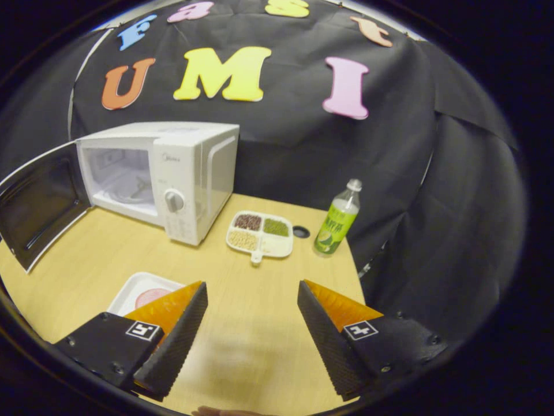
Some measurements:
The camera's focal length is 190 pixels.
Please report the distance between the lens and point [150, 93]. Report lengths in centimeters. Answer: Depth: 46.3 centimeters.
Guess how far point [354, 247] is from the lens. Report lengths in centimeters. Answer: Roughly 87.1 centimeters.
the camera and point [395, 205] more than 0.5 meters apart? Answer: Yes
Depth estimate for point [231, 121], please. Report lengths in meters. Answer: Estimated at 0.568 meters.
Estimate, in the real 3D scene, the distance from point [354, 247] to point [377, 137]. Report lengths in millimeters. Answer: I'd say 598 millimeters.
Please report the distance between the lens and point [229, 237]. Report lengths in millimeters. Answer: About 405 millimeters.
